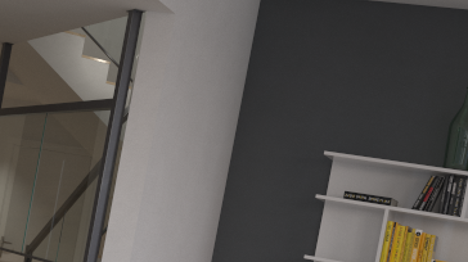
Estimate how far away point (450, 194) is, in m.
6.332
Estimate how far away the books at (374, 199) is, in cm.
648.6
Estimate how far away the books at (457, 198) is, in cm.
632.2
